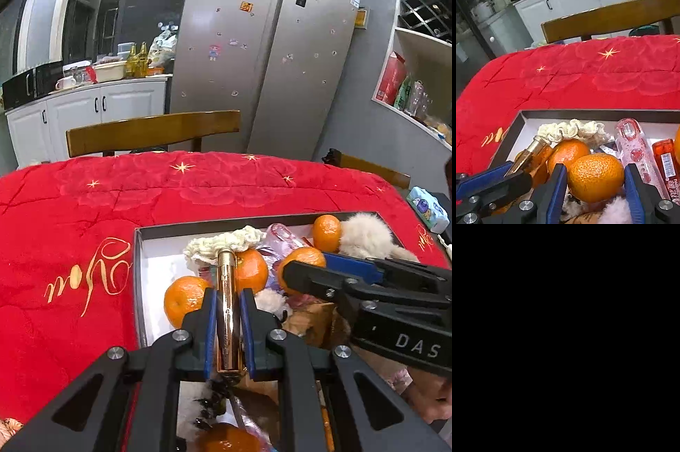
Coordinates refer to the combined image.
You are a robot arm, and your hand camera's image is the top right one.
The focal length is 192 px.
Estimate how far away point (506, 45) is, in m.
1.757
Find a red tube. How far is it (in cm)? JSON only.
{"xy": [666, 162], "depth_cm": 14.0}
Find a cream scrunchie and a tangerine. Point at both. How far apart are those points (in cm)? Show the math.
Cream scrunchie: pixel (570, 129), depth ≈ 15.4 cm
Tangerine: pixel (595, 182), depth ≈ 10.7 cm
Offset across the image ≈ 3.5 cm
Depth offset = 15.4 - 10.7 = 4.7 cm
Distance = √(offset across the image² + depth offset²) = √(3.5² + 4.7²) = 5.9 cm
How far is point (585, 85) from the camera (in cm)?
27.0
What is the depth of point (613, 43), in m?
0.322
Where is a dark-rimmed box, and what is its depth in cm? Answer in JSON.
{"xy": [657, 114], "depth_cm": 15.3}
